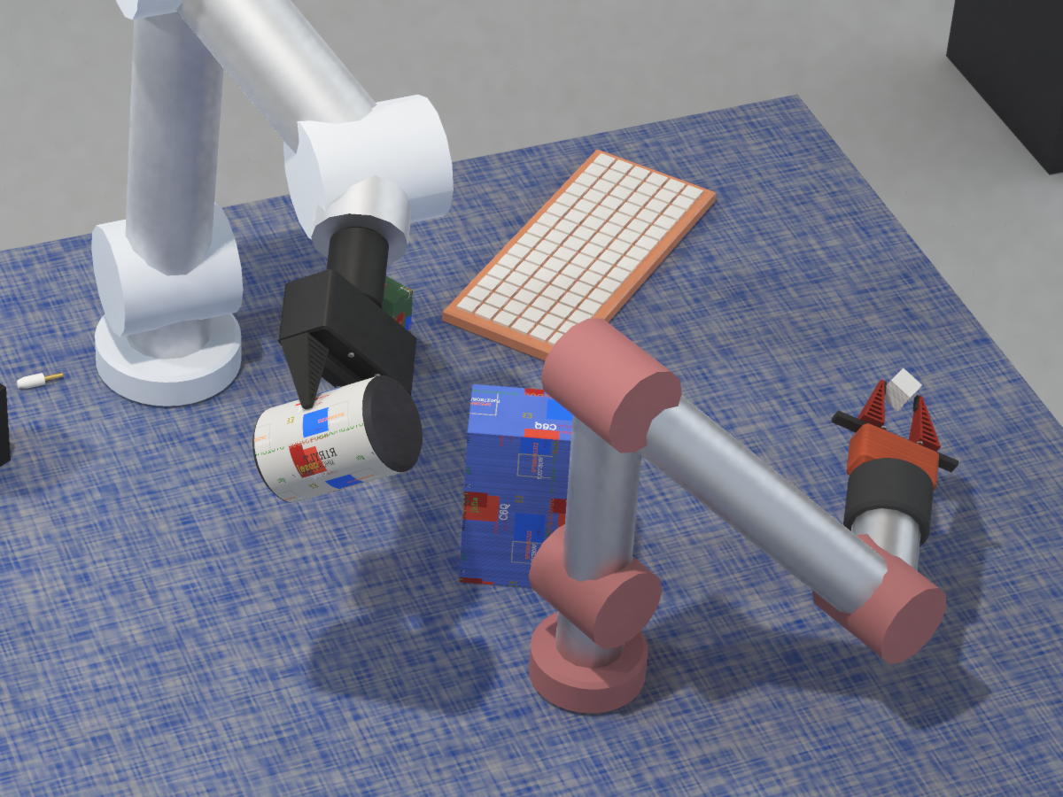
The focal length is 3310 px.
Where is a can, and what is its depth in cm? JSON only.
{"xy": [337, 439], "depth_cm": 244.5}
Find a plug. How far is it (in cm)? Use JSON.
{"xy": [36, 380], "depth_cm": 291.8}
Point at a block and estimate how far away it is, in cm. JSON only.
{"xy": [901, 389], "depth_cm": 275.8}
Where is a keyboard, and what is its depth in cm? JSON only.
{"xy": [579, 254], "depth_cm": 308.6}
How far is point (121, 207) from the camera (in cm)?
469.5
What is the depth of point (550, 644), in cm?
266.1
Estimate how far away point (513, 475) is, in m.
2.682
